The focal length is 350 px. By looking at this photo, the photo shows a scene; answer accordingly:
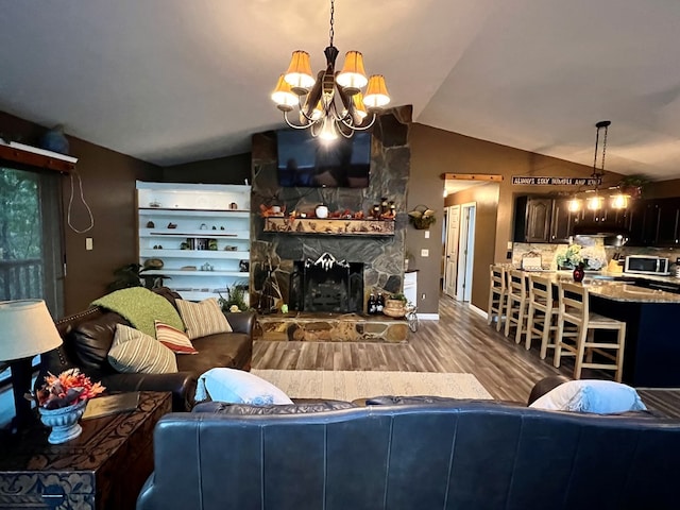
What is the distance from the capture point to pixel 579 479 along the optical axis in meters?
1.18

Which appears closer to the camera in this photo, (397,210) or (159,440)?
(159,440)

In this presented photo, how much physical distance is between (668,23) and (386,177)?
3.12m

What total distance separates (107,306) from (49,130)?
76.4 inches

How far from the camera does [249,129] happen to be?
4699 mm

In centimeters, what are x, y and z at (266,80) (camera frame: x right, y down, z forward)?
(-70, -166, 334)

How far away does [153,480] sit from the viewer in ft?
3.83

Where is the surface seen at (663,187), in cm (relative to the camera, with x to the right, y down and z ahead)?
(512, -107, 558)

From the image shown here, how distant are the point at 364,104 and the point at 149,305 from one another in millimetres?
2228

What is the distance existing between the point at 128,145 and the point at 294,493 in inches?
175

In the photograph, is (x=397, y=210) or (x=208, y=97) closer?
(x=208, y=97)

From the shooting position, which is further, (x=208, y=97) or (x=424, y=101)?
(x=424, y=101)

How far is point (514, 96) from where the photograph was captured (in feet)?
13.5

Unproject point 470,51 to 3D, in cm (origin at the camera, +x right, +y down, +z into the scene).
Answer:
(125, -195, 338)

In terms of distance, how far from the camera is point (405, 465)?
1153mm

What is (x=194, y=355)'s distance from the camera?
8.67ft

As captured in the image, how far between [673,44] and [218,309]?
14.1ft

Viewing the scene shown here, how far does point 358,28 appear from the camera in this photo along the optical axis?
2.82m

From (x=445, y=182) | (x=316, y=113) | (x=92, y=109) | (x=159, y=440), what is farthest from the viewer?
(x=445, y=182)

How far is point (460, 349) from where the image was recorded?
448 centimetres

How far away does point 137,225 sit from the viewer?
16.4 feet

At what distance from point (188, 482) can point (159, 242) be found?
4957mm

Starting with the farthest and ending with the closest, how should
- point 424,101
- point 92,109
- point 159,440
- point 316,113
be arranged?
point 424,101 → point 92,109 → point 316,113 → point 159,440
